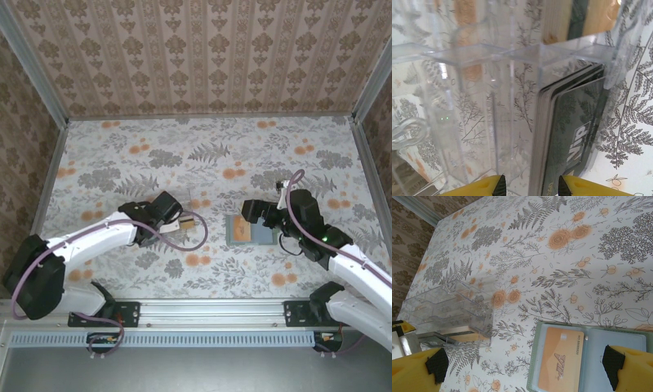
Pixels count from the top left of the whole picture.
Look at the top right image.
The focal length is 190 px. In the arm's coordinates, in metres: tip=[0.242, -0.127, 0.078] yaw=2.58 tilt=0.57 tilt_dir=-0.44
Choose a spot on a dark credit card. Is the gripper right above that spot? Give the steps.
Dark credit card: at (574, 139)
Going straight down, the gripper lands at: (543, 169)
Gap right in the image ≈ 0.009 m
Gap up in the image ≈ 0.009 m
Image right, in the arm's axes = (cos(yaw), sin(yaw)) = (cos(2.58), sin(2.58)) = (-0.846, 0.533)
Image up, in the arm's axes = (-sin(yaw), cos(yaw)) = (-0.533, -0.846)
Move = gap right * image right + gap up * image up = 0.009 * (-0.846, 0.533) + 0.009 * (-0.533, -0.846) = (-0.012, -0.003) m
Target = tip + move = (0.242, -0.127) + (-0.012, -0.003) = (0.230, -0.130) m
Distance to move = sqrt((-0.012)^2 + (-0.003)^2) = 0.012 m
Lined up (within 0.02 m)? 0.012 < 0.02, so yes
